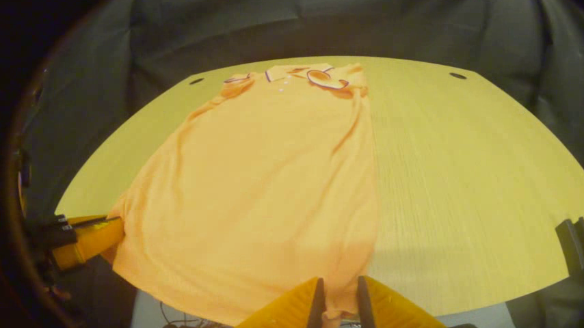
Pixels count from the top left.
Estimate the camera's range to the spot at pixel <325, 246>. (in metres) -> About 0.159 metres
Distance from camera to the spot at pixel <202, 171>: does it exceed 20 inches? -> No
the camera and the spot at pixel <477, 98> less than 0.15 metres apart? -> No
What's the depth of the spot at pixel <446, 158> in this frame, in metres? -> About 0.213 metres
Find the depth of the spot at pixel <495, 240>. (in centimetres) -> About 12.1 centimetres
